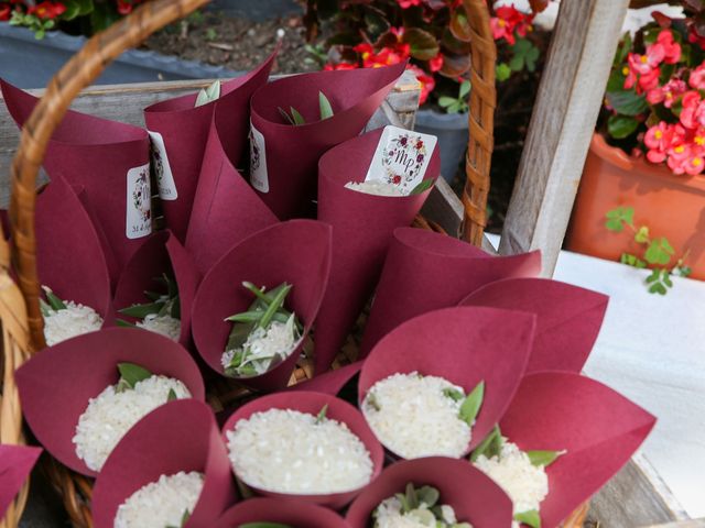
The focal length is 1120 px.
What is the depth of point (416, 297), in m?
0.64
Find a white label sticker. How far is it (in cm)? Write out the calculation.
Location: (139, 202)
Opposite edges: (138, 238), (142, 165)
Size in the image = sqrt((142 - 138)^2 + (238 - 165)^2) = 73 px
Physical size: about 4.6 cm
Depth = focal length * physical size / size in the image = 1120 * 4.6 / 73 = 70.6 cm
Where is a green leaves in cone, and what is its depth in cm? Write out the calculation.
Location: (158, 301)
Opposite edges: (121, 325), (177, 290)
Size in the image = sqrt((177 - 121)^2 + (325 - 290)^2) = 66 px
Physical size: about 3.9 cm
Depth = focal length * physical size / size in the image = 1120 * 3.9 / 66 = 66.2 cm
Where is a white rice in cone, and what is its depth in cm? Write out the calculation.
Location: (297, 453)
Opposite edges: (228, 442), (371, 465)
Size in the image = sqrt((371 - 228)^2 + (465 - 442)^2) = 145 px
Physical size: about 7.2 cm
Depth = focal length * physical size / size in the image = 1120 * 7.2 / 145 = 55.6 cm
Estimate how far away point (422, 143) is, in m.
0.71
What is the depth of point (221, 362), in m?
0.64
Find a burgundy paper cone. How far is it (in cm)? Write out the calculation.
Location: (355, 237)
Opposite edges: (326, 369), (379, 129)
Size in the image = sqrt((379 - 326)^2 + (369 - 129)^2) = 246 px
Physical size: about 14.8 cm
Depth = focal length * physical size / size in the image = 1120 * 14.8 / 246 = 67.4 cm
